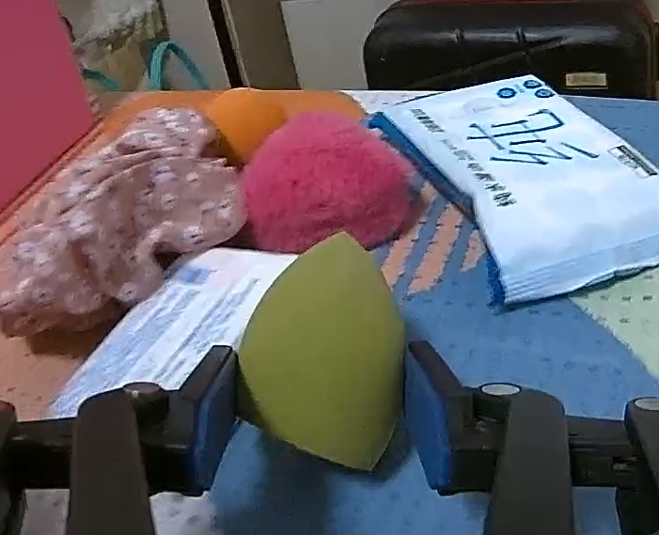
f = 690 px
- the point at <83, 470> depth from viewpoint: 0.078 meters
- deeper of the point at <541, 297> and the point at <341, 60>: the point at <341, 60>
- the point at <640, 90> depth estimate: 0.718 meters
